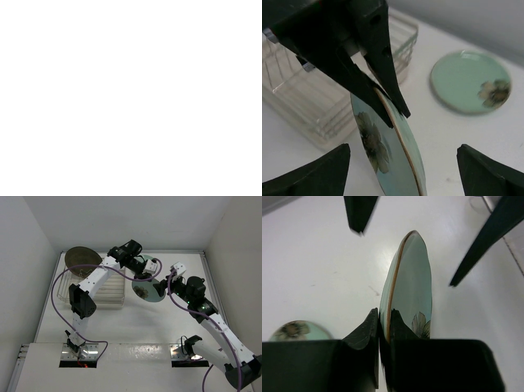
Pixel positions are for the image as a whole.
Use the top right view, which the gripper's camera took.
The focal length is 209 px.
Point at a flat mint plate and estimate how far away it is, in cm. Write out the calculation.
Location: (471, 82)
Edge pixels: (434, 65), (507, 99)
Size in pixels = √((507 - 434)² + (99 - 65)²) = 81 px
Actual size ≈ 19.8 cm
Distance = focal length × actual size / size in pixels = 209 × 19.8 / 81 = 51.1 cm
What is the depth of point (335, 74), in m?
0.138
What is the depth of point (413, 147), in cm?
20.8
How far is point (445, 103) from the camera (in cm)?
50.0
